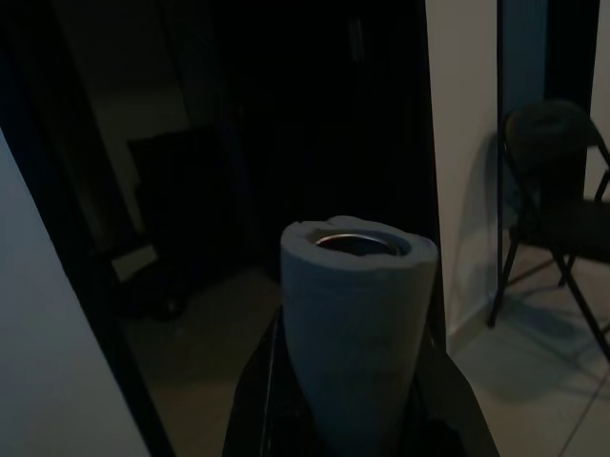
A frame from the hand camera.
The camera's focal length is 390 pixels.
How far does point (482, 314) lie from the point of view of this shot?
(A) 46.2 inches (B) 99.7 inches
A
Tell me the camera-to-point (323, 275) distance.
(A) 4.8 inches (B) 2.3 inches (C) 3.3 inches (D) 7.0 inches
B
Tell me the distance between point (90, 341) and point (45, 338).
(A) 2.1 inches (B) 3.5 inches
A
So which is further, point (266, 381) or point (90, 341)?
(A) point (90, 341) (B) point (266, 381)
A
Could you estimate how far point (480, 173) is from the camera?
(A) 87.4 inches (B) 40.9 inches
B
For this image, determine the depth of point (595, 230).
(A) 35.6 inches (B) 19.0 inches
A
